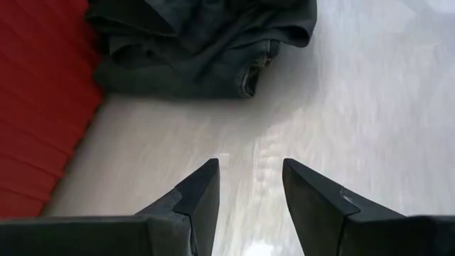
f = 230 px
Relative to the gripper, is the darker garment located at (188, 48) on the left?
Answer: yes
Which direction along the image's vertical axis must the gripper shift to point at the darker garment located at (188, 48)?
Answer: up
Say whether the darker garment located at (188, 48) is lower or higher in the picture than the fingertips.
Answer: higher
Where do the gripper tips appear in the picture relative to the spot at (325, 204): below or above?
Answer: above
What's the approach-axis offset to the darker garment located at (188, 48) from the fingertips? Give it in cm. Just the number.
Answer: 17.3
